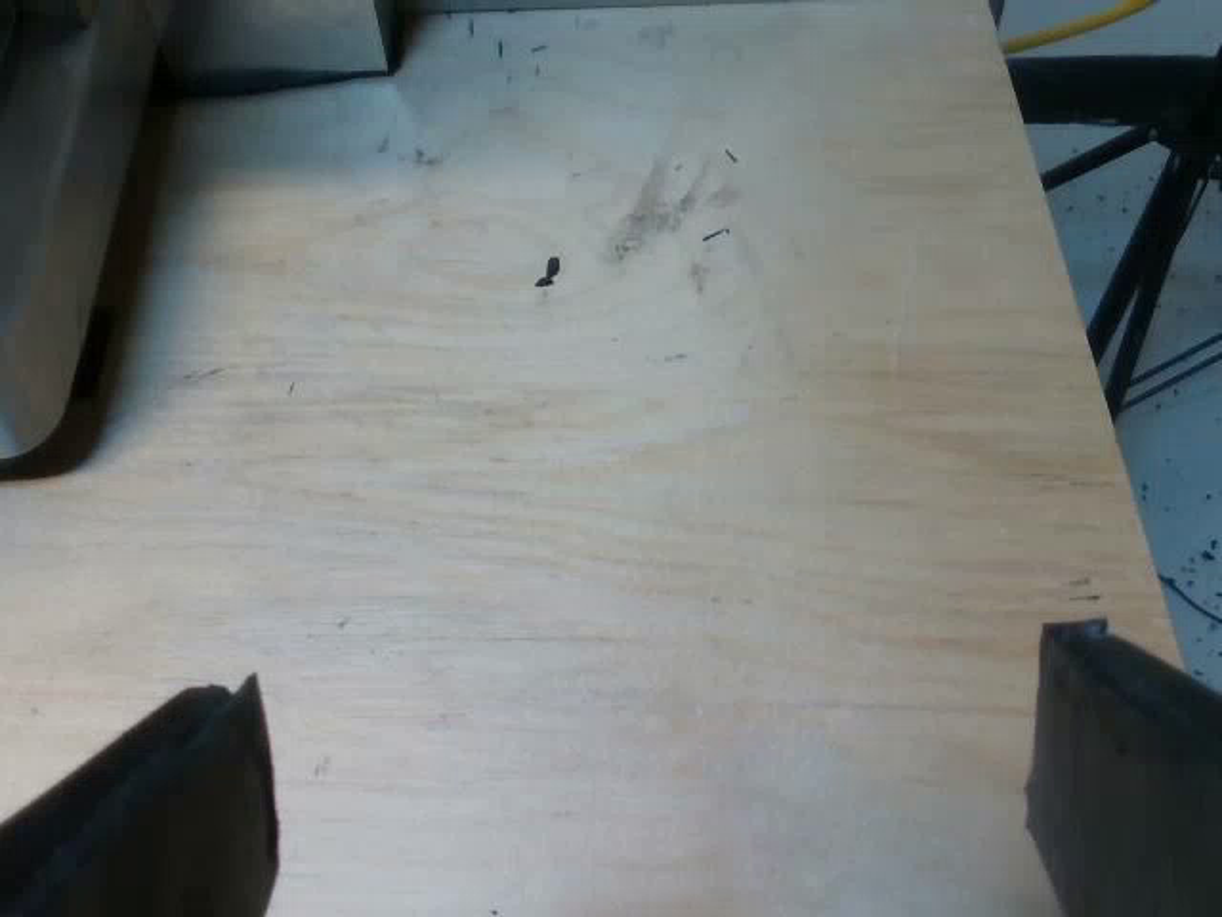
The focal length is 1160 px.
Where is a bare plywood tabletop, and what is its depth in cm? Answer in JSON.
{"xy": [631, 497], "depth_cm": 32.4}
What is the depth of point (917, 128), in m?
0.40
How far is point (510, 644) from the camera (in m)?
0.30
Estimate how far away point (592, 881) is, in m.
0.27
